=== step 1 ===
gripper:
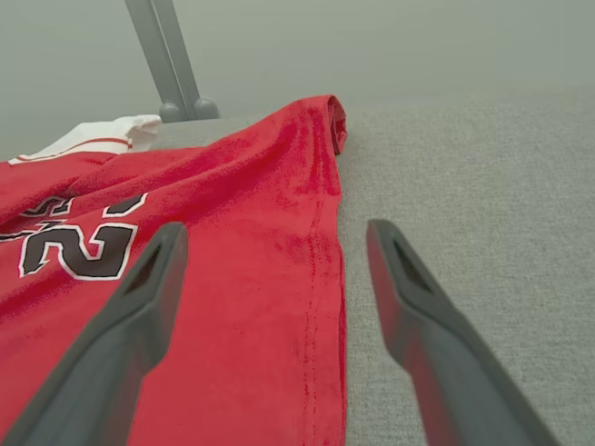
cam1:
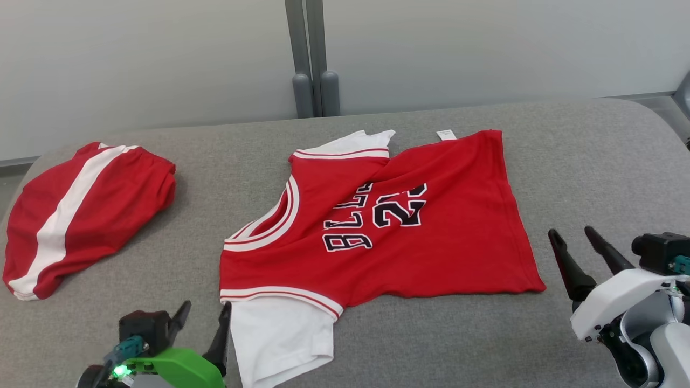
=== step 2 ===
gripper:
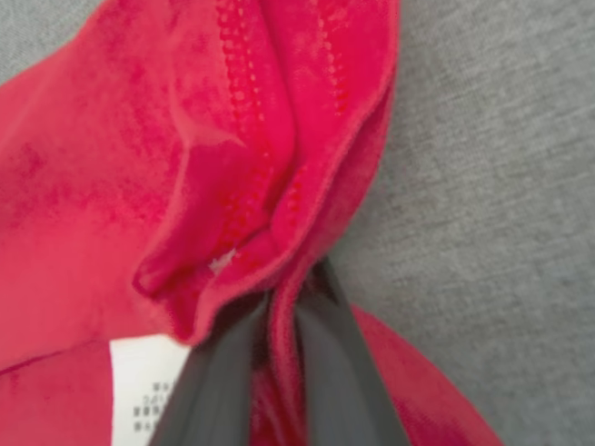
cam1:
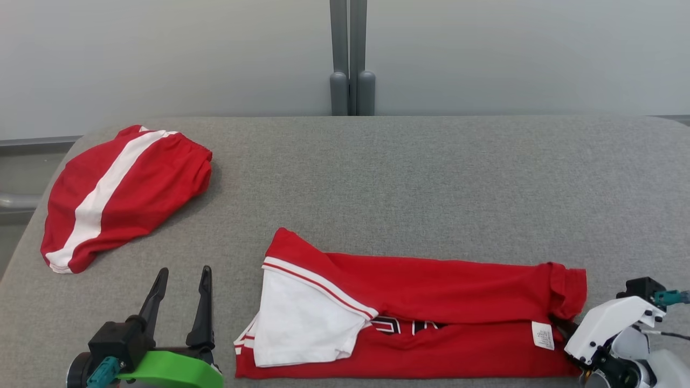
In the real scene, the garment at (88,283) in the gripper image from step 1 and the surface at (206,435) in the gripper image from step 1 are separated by 135 mm, point to point.
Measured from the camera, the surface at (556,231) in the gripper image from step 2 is 80 mm away.
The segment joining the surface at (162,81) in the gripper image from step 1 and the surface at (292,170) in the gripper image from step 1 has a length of 542 mm.
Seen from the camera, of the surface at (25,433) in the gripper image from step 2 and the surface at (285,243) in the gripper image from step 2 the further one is the surface at (25,433) in the gripper image from step 2.
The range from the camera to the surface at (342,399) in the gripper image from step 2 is 65 mm.
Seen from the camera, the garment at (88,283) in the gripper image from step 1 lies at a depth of 288 mm.
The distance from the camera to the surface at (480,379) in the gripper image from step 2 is 85 mm.
